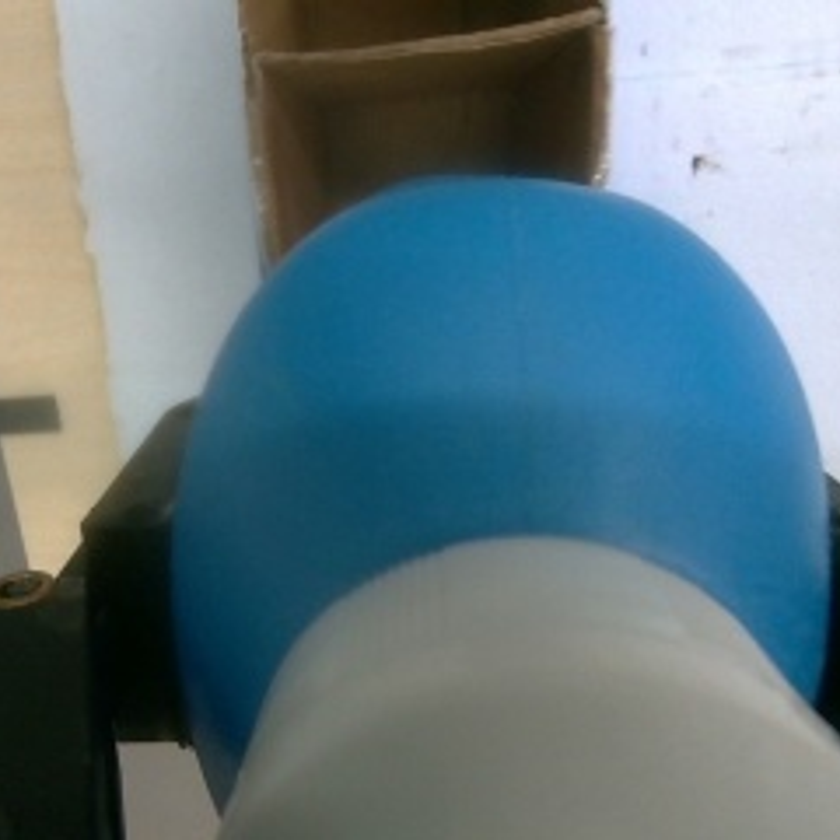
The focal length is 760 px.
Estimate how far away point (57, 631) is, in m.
0.07
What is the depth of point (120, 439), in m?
0.43
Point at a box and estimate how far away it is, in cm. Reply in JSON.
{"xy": [491, 117], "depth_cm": 36.0}
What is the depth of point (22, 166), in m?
0.40
